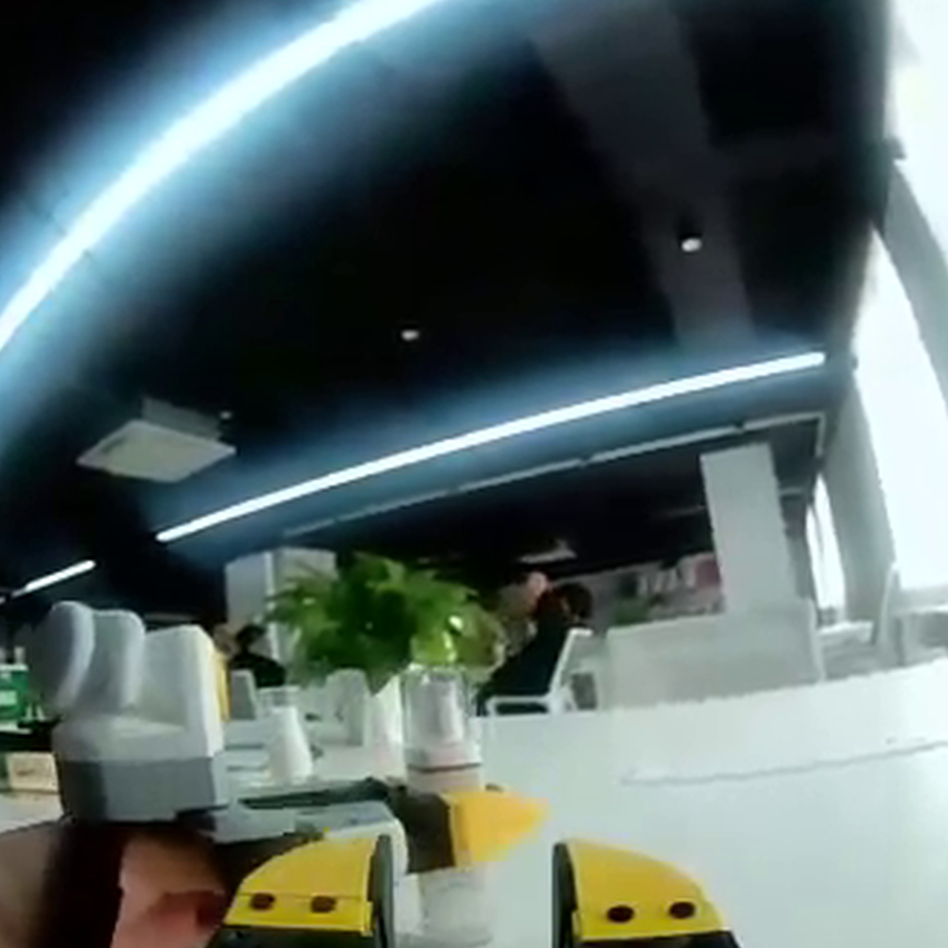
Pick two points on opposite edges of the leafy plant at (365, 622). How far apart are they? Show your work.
Physical size ~ 29.4 cm
Endpoints: (295, 639), (472, 598)
Size in pixels = sqrt((472 - 295)**2 + (639 - 598)**2) = 182 px
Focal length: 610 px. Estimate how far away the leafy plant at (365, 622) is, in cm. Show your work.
Depth = focal length * physical size / size in pixels = 610 * 29.4 / 182 = 98.5 cm
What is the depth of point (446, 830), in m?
0.21
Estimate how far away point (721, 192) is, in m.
2.28
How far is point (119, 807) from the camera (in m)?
0.16
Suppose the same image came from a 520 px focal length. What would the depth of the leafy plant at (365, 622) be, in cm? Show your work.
Depth = focal length * physical size / size in pixels = 520 * 29.4 / 182 = 84.0 cm
